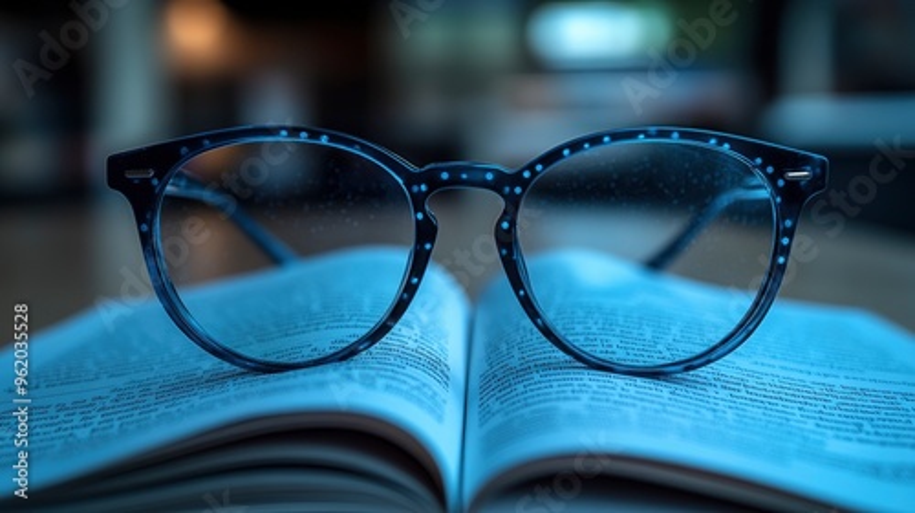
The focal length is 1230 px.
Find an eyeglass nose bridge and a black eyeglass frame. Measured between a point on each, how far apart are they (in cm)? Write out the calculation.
Eyeglass nose bridge: pixel (476, 182), depth ≈ 22.5 cm
Black eyeglass frame: pixel (438, 176), depth ≈ 22.5 cm
Difference in the image plane ≈ 0.7 cm
Depth difference = 22.5 - 22.5 = 0.0 cm
Total distance = √(difference in the image plane² + depth difference²) = √(0.7² + 0.0²) = 0.7 cm
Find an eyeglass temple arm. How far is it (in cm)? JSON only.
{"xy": [233, 215], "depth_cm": 29.9}
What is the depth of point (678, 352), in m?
0.213
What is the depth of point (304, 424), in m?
0.176
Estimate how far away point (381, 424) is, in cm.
17.6
